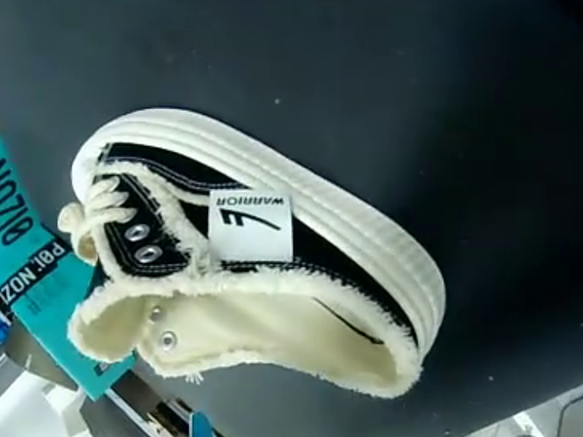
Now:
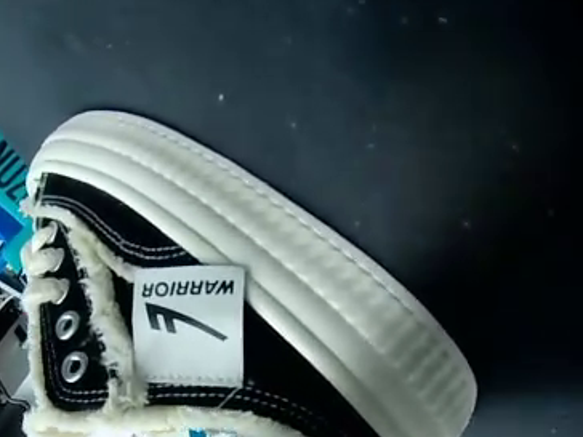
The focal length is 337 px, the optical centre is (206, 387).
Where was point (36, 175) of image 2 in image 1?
[99, 144]
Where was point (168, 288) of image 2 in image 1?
[237, 200]
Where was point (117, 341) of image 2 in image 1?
[191, 235]
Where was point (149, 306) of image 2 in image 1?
[223, 210]
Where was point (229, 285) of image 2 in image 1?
[280, 200]
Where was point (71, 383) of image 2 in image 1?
[147, 262]
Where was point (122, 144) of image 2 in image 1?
[190, 125]
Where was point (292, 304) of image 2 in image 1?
[321, 216]
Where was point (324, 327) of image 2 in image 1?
[343, 228]
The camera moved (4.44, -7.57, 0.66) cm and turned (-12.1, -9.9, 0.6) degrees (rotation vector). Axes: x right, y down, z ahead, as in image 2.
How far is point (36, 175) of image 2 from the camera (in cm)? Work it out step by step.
Same point in image 1: (99, 144)
Lens distortion: too large to triangulate
Estimated depth ≈ 13.3 cm
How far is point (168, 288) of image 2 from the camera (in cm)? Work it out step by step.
Same point in image 1: (237, 200)
Lens distortion: too large to triangulate
Estimated depth ≈ 10.1 cm
